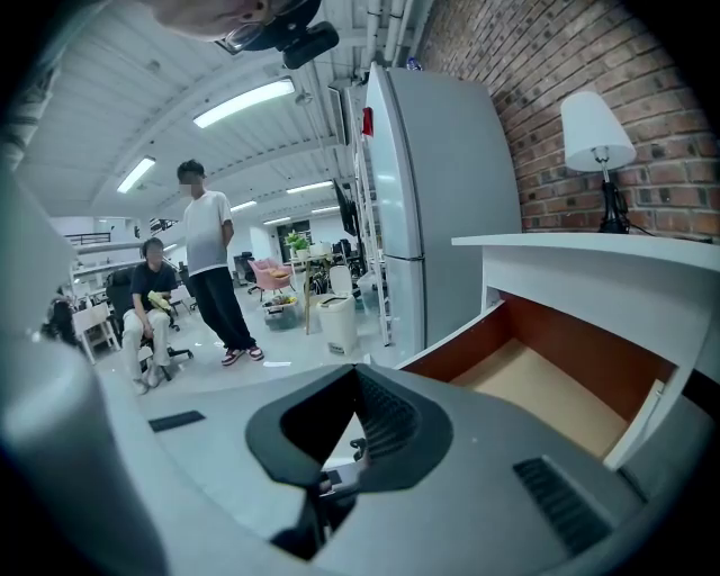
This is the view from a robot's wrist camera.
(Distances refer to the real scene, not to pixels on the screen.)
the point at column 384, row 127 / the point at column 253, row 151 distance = 132 inches.
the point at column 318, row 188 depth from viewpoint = 149 inches.
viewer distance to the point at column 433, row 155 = 19 inches.
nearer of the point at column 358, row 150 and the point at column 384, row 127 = The point at column 384, row 127.
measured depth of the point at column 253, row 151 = 96 inches.
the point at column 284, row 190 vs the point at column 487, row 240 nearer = The point at column 487, row 240.
